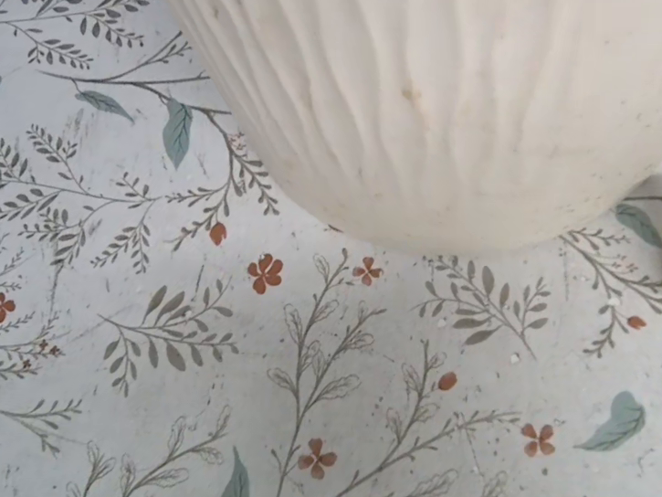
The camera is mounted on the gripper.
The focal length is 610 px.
Could you estimate how far point 648,12 is from the camera? [metres] Format: JSON
Answer: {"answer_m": 0.143}
For this image, is the camera closer to point 514,436 or not, when compared with point 224,336? Format: JSON
Answer: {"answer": true}
How much distance lies between point 648,12 and point 490,456, point to point? [metres] Format: JSON
Answer: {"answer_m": 0.147}
Which is nearer to us in this shot, point 169,324 or point 490,456? Format: JSON
Answer: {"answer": "point 490,456"}
Distance of point 637,134 relative to point 169,324? [metres] Format: JSON
Answer: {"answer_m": 0.195}
What's the depth to point 164,322? [metres] Format: JSON
Answer: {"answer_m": 0.270}
What depth does the camera see point 637,134 at? [metres] Format: JSON
Answer: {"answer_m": 0.199}
